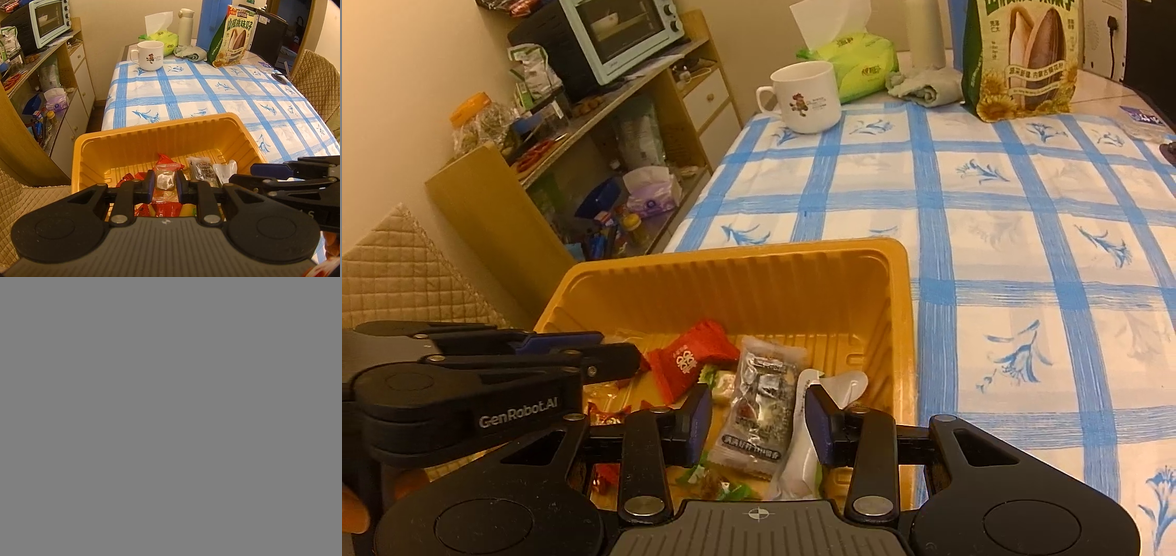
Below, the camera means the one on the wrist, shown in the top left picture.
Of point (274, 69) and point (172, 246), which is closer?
point (172, 246)

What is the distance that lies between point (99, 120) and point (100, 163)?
1169mm

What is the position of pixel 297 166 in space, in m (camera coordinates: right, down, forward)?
(0.148, 0.036, 0.129)

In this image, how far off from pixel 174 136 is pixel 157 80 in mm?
254

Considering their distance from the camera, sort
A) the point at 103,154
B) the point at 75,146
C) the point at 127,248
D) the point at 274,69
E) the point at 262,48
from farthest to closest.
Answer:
1. the point at 262,48
2. the point at 274,69
3. the point at 103,154
4. the point at 75,146
5. the point at 127,248

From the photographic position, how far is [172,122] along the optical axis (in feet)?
0.80

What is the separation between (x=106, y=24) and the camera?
91.5 cm

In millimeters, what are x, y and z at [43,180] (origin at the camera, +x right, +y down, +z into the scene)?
(-716, 265, 696)

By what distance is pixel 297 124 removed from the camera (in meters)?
0.37

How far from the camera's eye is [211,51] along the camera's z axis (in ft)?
1.65

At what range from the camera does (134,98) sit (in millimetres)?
385

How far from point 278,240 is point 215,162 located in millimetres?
241

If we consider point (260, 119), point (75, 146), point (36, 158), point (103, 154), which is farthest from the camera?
point (36, 158)

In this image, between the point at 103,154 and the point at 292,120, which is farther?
the point at 292,120

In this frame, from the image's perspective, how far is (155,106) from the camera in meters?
0.37

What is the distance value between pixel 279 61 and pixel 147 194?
152.53 inches

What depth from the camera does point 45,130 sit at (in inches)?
23.17

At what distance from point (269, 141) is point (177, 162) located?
22.7 cm

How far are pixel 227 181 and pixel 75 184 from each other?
21.7 cm

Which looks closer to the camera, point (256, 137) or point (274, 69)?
point (256, 137)

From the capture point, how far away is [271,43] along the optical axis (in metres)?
0.82

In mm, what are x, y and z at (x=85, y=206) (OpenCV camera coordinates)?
(-39, 34, 64)

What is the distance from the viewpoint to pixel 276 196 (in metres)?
0.09
